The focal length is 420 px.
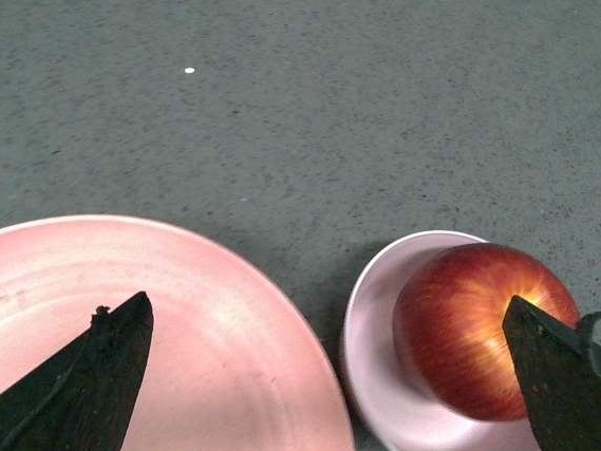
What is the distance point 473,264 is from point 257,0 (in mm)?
278

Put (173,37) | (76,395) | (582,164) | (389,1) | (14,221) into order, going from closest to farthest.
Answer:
(76,395), (14,221), (173,37), (582,164), (389,1)

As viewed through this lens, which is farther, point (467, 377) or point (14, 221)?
point (14, 221)

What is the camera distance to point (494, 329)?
0.547ft

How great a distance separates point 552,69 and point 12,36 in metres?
0.441

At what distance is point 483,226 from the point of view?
0.944 ft

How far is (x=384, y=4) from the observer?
38.1 centimetres

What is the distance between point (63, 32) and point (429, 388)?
313 mm

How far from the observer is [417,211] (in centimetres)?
28.1

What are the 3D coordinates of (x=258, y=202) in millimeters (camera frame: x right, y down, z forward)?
(-26, -14, 255)

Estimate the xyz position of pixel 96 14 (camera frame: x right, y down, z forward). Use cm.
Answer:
(-14.5, -15.1, 29.5)

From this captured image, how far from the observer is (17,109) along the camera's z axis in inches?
9.70

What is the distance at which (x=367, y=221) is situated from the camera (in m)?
0.268

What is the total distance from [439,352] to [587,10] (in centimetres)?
47.2

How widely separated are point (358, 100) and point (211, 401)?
23.0cm

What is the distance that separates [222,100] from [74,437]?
0.249 m

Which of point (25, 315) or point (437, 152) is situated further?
point (437, 152)

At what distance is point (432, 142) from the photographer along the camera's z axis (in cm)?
31.5

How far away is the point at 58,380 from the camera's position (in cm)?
6.8

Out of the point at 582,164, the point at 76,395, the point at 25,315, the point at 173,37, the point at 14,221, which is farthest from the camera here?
the point at 582,164

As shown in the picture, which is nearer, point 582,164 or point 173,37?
point 173,37

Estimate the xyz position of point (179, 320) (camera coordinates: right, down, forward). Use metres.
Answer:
(-0.060, 0.047, 0.207)

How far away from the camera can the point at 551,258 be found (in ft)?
0.948
